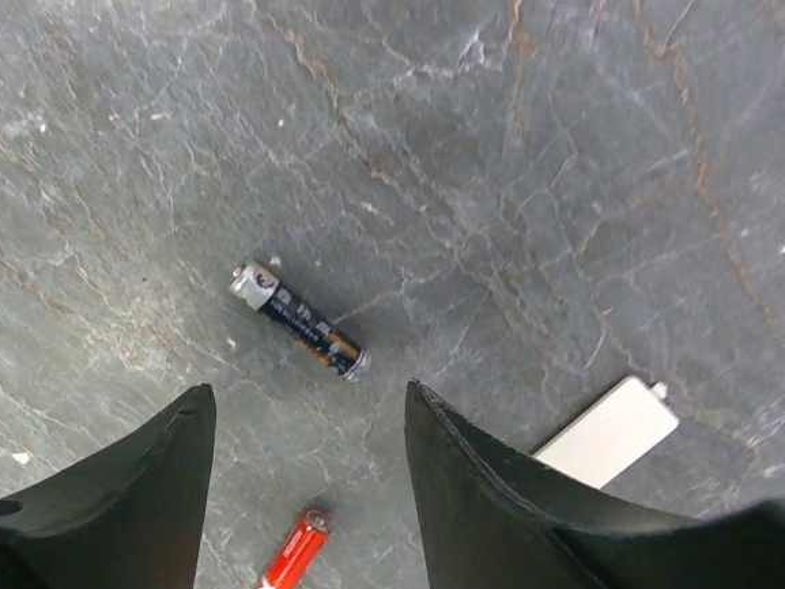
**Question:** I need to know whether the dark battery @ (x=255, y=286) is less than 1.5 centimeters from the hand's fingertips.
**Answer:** Nope

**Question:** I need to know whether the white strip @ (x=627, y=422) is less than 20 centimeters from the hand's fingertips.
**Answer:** Yep

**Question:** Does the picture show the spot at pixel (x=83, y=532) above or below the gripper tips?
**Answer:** Below

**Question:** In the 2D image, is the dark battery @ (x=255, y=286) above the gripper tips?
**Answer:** Yep

